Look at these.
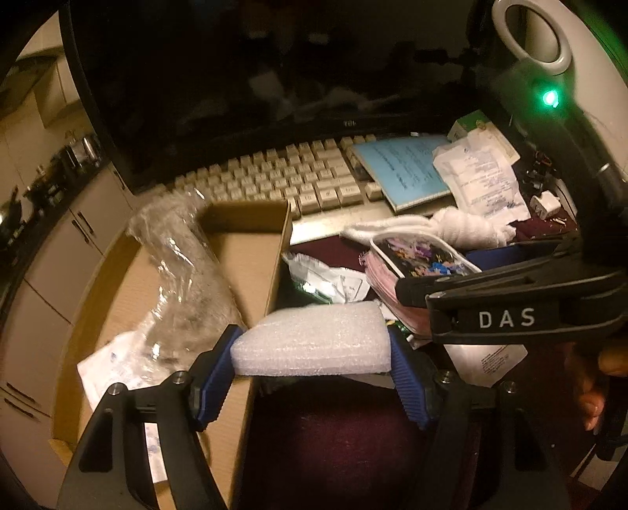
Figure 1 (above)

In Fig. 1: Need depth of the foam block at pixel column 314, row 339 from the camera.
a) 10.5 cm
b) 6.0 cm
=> a) 10.5 cm
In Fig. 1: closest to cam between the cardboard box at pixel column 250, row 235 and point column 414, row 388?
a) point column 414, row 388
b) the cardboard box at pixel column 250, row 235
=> a) point column 414, row 388
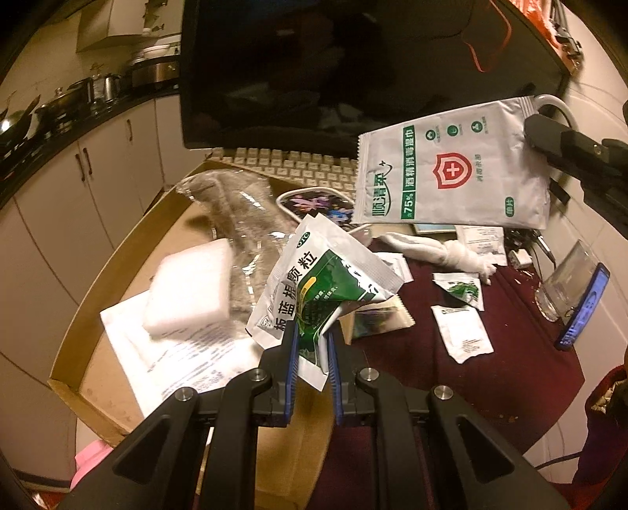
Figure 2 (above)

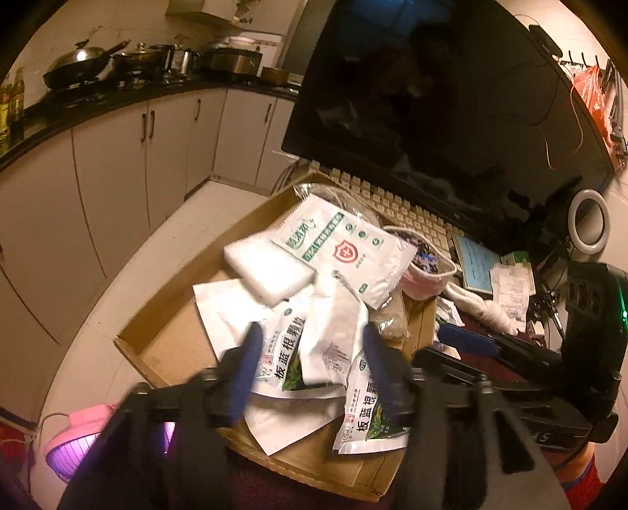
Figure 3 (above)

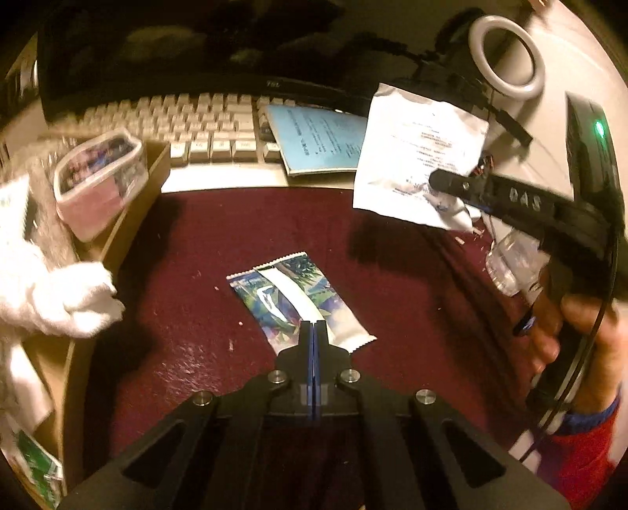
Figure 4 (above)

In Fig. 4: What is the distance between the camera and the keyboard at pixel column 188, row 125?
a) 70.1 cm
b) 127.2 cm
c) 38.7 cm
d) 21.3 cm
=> d) 21.3 cm
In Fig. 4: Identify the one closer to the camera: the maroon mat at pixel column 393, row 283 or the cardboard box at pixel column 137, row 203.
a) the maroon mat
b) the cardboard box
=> b) the cardboard box
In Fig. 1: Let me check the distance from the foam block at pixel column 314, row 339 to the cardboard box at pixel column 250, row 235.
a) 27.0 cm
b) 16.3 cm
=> b) 16.3 cm
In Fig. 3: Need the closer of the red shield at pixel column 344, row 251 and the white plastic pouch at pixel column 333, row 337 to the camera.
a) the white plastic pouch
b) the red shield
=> a) the white plastic pouch
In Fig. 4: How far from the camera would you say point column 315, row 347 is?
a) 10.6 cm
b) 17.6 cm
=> a) 10.6 cm
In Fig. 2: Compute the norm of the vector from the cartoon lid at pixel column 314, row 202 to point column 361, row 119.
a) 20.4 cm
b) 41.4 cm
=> a) 20.4 cm
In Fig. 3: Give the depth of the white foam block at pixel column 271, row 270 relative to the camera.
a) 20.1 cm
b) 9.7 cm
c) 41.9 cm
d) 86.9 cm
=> a) 20.1 cm
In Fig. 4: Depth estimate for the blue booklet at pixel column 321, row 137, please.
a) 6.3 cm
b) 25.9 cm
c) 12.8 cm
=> b) 25.9 cm
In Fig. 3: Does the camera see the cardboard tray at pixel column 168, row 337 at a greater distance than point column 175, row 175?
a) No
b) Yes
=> a) No
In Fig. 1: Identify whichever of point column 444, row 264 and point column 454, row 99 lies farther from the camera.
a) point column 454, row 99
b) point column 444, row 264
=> a) point column 454, row 99
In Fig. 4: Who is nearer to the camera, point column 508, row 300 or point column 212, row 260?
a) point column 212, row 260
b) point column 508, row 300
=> a) point column 212, row 260
